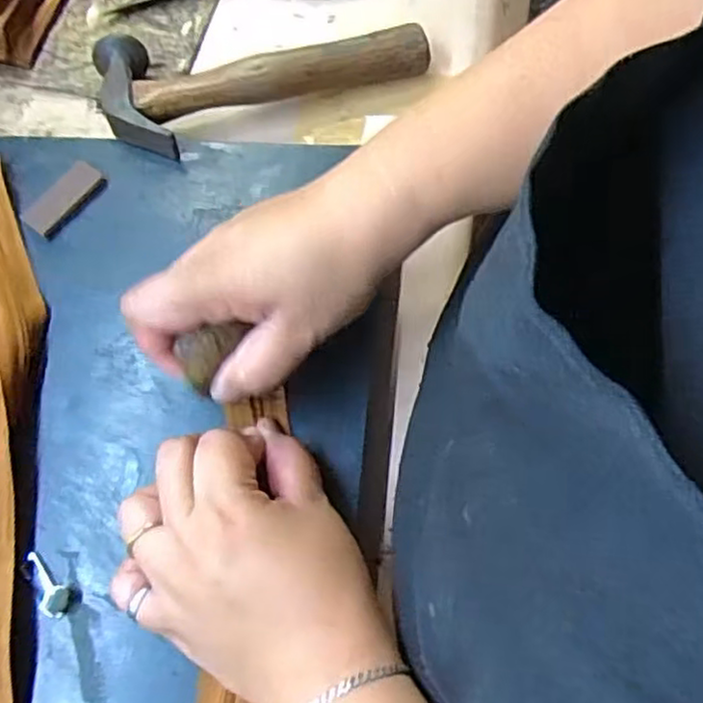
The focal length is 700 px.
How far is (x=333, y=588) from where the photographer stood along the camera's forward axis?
0.28 meters

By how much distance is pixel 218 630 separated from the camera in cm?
28.8

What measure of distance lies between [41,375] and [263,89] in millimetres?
210

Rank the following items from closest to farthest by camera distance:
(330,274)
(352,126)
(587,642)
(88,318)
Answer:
(587,642) < (330,274) < (88,318) < (352,126)

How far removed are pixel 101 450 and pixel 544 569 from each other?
10.43 inches

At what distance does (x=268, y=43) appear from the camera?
0.47 metres

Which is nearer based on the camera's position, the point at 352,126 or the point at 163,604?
the point at 163,604

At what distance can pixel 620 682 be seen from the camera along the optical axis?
13.5cm

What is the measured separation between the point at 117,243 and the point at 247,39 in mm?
176

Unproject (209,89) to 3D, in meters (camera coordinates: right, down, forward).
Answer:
(-0.085, -0.157, 0.418)

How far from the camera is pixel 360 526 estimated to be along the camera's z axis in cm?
35.5

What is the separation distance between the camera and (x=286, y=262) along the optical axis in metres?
0.30

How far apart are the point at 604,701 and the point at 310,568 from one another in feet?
0.54

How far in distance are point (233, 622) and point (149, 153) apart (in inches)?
10.77

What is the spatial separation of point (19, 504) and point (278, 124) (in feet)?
0.89

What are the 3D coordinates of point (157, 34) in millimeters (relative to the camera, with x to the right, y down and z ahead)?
(-130, -212, 469)

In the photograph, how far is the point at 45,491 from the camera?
0.35 m

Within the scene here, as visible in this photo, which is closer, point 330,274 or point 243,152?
point 330,274

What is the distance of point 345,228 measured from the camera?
0.31 m

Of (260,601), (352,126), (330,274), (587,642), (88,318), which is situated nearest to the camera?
(587,642)

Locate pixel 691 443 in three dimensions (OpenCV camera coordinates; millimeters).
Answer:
(70, 19, 145)

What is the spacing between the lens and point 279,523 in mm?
290
